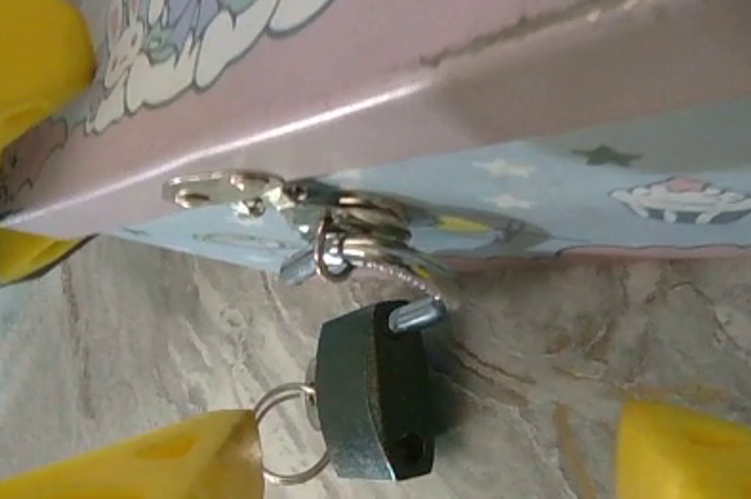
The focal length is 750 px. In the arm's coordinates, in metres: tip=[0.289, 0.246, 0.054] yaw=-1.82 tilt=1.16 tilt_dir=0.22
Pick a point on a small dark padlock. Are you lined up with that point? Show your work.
Small dark padlock: pixel (374, 389)
Spot straight below the gripper: (616, 465)
Offset right in the picture ≈ -0.035 m
Offset up in the picture ≈ 0.015 m
Picture right, in the arm's axes = (cos(yaw), sin(yaw)) = (cos(-1.82), sin(-1.82)) = (-0.247, -0.969)
Picture up, in the arm's axes = (-sin(yaw), cos(yaw)) = (0.969, -0.247)
Move = offset right × picture right + offset up × picture up = -0.035 × (-0.247, -0.969) + 0.015 × (0.969, -0.247) = (0.023, 0.030) m
Target = tip + move = (0.289, 0.246) + (0.023, 0.030) = (0.312, 0.276) m
Distance to move = √(0.023² + 0.030²) = 0.038 m
Lined up (within 0.02 m)? 0.038 ≥ 0.02, so no
